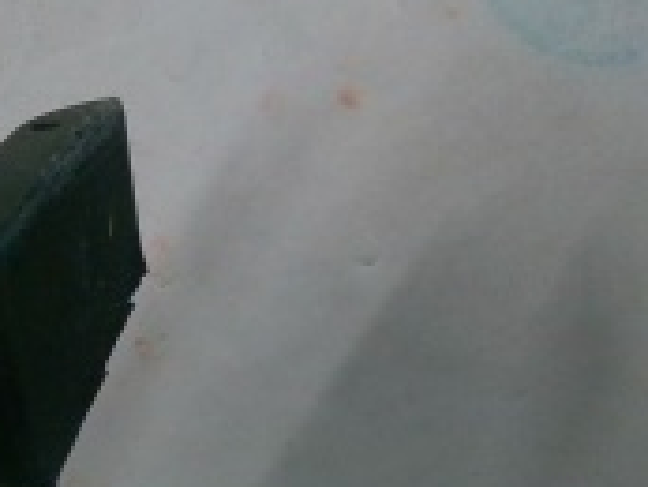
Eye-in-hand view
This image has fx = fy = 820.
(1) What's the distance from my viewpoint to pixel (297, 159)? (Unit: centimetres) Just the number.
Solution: 14.2
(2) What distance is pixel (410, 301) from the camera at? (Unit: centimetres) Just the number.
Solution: 12.7
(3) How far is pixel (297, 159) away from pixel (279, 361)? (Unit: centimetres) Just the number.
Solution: 3.5
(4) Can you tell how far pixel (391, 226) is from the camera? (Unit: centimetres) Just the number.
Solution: 13.2
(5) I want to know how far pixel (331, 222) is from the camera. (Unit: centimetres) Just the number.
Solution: 13.6
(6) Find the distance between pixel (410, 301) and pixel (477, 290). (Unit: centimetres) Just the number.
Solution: 1.1
